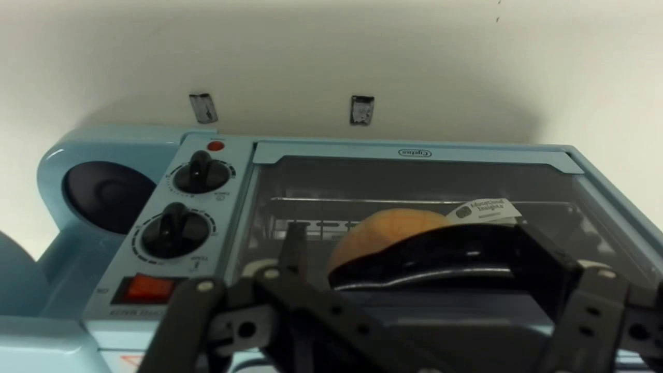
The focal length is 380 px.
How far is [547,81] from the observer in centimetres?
31.1

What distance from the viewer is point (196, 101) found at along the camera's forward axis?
323 mm

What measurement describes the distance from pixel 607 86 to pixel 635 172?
105 mm

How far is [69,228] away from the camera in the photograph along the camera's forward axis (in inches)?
13.71

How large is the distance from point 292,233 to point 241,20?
0.208 meters

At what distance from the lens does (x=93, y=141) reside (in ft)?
0.977

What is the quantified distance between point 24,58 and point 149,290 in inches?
9.88

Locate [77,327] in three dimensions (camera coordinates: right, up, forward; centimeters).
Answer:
(-11.4, -6.2, 17.0)

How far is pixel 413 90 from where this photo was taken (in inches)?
12.46

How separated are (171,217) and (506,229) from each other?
0.553 ft

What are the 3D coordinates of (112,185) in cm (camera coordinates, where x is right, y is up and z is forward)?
(-18.8, 0.2, 32.2)

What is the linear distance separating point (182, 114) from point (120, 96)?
52mm

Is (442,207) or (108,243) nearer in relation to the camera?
(442,207)

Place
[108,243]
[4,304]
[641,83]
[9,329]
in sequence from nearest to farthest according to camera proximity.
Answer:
[9,329] < [4,304] < [641,83] < [108,243]

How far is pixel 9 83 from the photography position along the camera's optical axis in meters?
0.316

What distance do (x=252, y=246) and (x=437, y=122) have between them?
0.201m

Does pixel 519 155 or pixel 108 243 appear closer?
pixel 519 155

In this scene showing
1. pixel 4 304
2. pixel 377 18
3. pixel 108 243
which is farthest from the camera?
pixel 108 243

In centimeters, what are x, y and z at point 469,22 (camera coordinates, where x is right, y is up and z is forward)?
(10.1, 12.4, 28.3)

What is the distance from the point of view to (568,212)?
252 mm

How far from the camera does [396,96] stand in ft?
1.050

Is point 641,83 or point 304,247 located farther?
point 641,83

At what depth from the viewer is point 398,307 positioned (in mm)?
181
